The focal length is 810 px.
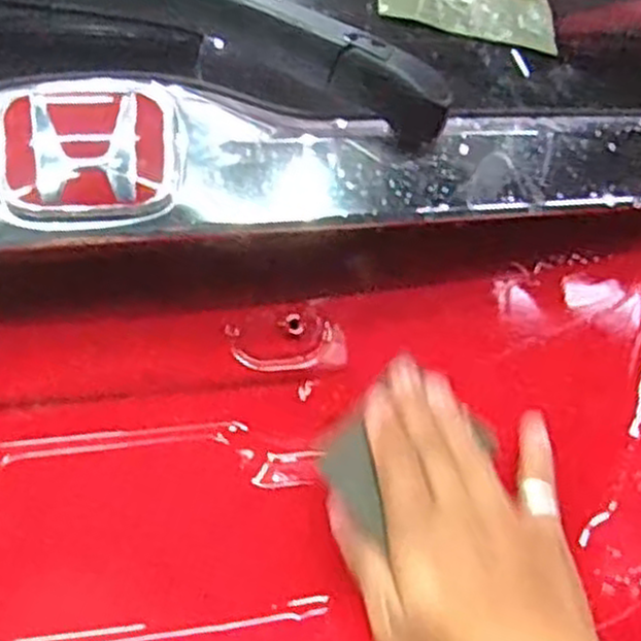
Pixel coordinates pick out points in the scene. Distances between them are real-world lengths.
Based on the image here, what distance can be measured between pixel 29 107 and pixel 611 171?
1.079 ft

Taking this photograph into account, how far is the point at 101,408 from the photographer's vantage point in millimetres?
434

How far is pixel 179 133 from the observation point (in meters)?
0.420

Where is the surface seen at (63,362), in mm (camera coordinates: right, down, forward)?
(-141, 23, 433)

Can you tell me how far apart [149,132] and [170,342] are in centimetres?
11.3

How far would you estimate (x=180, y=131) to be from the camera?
420 mm

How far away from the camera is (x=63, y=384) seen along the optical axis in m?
0.431

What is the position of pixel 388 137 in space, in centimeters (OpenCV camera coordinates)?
(3.7, -10.1, 45.8)

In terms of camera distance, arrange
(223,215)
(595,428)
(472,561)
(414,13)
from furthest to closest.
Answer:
(414,13) → (595,428) → (223,215) → (472,561)

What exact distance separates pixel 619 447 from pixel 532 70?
0.239m

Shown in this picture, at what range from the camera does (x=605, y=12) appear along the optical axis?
0.583 meters

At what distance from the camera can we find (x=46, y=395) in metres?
0.428

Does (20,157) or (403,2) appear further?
(403,2)

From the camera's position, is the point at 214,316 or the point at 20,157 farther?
the point at 214,316

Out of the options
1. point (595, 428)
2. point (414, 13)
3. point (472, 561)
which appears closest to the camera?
point (472, 561)

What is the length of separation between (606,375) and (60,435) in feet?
1.009

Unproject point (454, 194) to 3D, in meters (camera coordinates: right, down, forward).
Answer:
(0.072, -0.068, 0.452)

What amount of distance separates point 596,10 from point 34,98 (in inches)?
15.31

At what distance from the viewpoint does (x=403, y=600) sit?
36.6 cm

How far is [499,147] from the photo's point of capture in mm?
473

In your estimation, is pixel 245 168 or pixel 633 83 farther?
pixel 633 83

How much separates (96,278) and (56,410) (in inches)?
2.97

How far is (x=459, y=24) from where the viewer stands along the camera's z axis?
53.7cm
